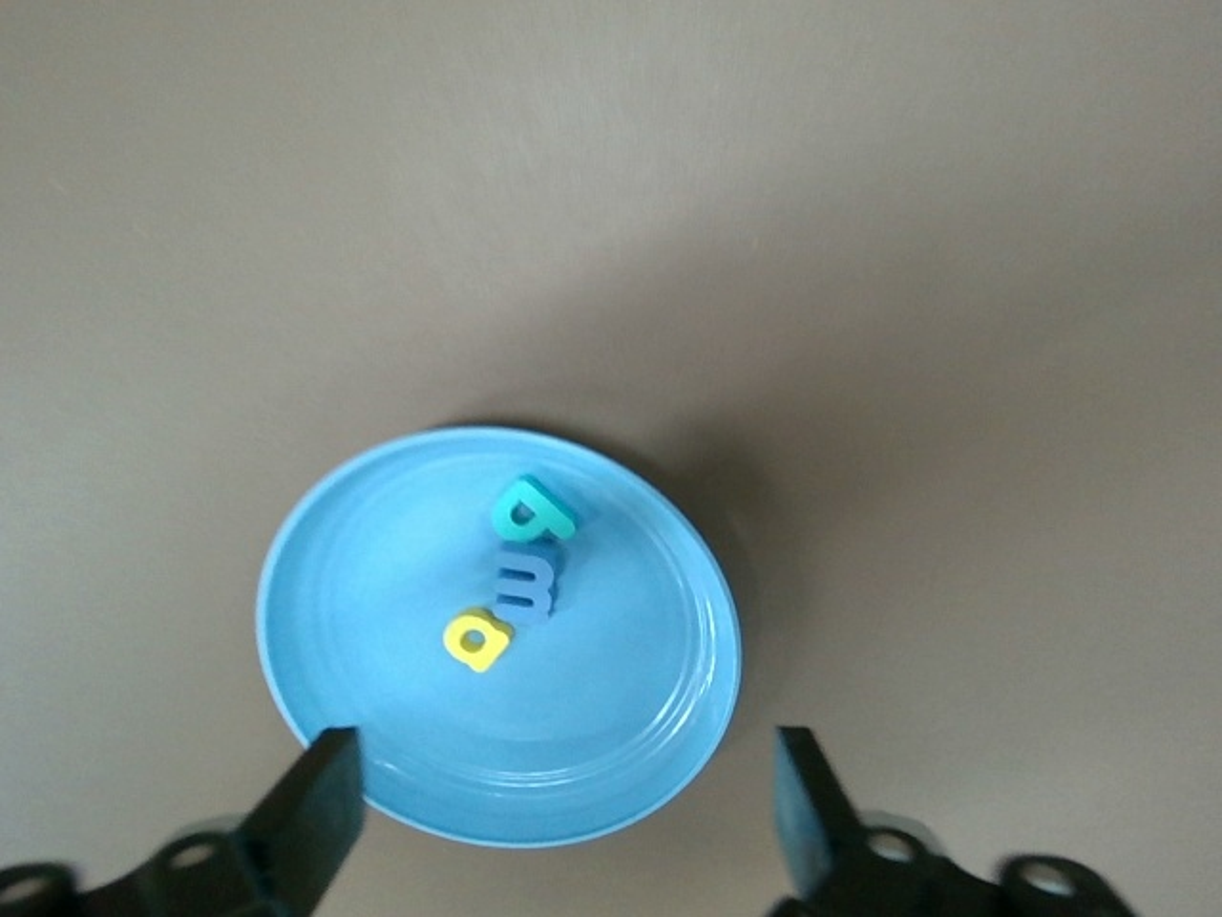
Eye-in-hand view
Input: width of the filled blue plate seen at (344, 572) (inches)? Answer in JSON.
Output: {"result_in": 7.7}
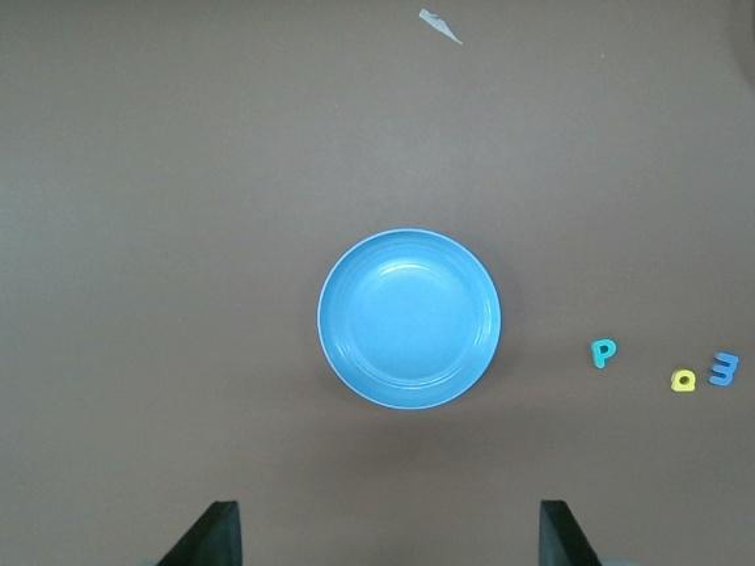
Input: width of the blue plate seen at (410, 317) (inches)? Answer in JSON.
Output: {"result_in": 7.8}
